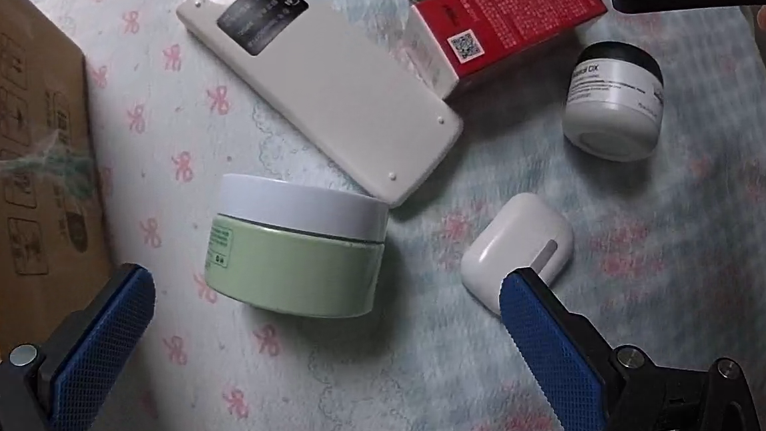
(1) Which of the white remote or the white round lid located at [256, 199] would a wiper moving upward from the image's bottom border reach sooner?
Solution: The white round lid.
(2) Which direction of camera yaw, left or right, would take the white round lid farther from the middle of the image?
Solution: Right.
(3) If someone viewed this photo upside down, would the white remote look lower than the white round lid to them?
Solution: Yes.
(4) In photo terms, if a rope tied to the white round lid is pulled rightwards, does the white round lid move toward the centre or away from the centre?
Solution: Toward the centre.
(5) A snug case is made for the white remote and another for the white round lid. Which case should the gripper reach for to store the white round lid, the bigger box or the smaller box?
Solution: The smaller box.
